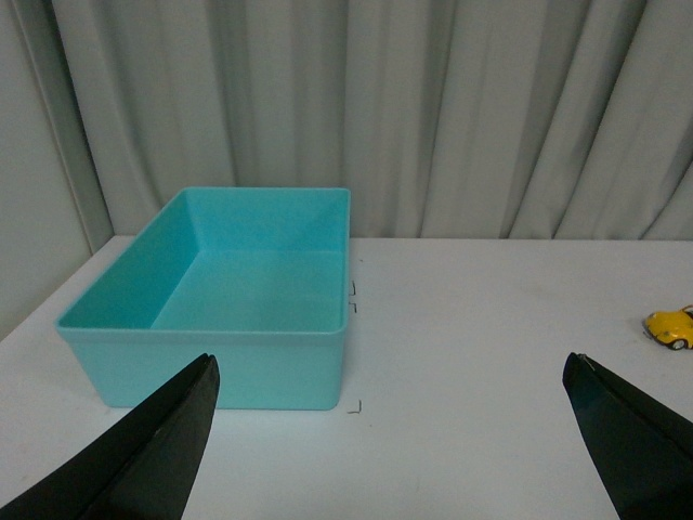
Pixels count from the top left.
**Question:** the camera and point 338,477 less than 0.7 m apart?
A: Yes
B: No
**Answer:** A

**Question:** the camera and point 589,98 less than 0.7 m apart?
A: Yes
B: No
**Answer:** A

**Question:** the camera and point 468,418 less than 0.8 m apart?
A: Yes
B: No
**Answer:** A

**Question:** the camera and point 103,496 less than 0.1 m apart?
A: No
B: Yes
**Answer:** B

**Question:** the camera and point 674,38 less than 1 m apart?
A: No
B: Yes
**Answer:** B

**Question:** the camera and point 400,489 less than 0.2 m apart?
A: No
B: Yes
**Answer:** A

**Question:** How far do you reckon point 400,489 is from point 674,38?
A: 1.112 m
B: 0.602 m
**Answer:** B

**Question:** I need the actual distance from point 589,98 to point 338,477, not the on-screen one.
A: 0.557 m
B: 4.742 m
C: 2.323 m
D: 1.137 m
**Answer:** A

